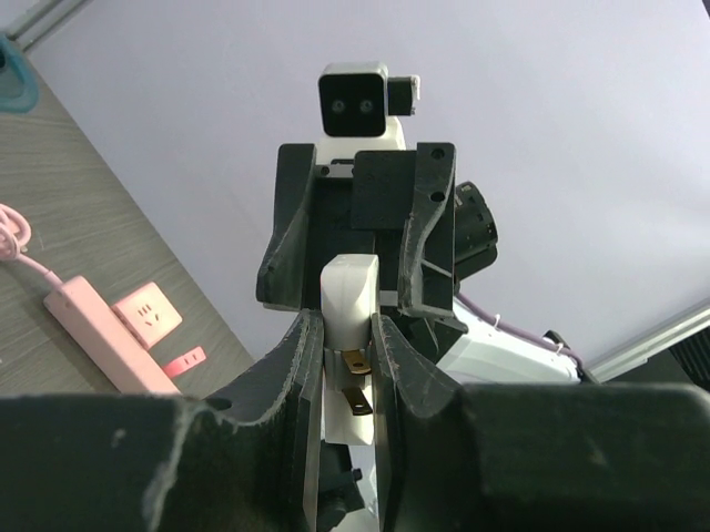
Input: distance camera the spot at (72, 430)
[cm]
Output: 3.2 cm
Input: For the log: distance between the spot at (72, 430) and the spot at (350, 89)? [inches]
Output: 10.5 in
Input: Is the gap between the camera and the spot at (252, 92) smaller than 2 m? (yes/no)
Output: Yes
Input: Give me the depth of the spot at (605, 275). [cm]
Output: 76.3 cm
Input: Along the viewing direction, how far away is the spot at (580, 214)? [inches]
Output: 29.1 in
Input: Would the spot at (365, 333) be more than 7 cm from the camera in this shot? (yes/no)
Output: Yes
